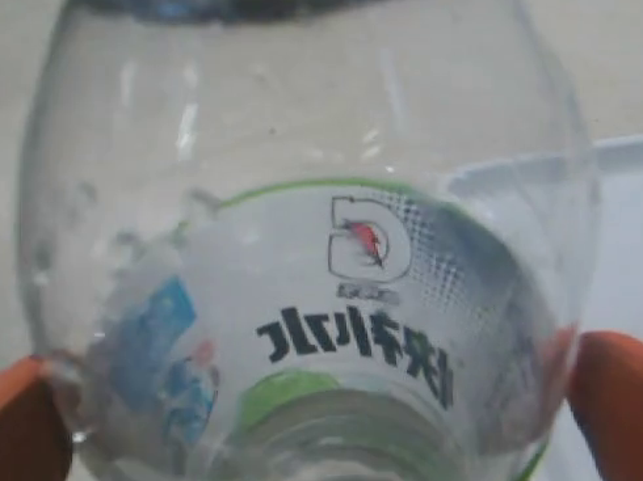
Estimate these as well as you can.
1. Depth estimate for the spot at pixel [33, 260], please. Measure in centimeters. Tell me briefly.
From where the picture was taken, the spot at pixel [33, 260] is about 31cm away.
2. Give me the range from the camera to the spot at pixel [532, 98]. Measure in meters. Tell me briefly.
Looking through the camera, the spot at pixel [532, 98] is about 0.37m away.
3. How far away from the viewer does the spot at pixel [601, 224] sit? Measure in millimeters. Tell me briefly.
From the lens, the spot at pixel [601, 224] is about 298mm away.
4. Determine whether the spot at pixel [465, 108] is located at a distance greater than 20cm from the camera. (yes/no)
yes
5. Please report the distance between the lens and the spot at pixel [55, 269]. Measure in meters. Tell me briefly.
From the viewpoint of this photo, the spot at pixel [55, 269] is 0.31m away.
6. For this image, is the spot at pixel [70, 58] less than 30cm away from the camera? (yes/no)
no
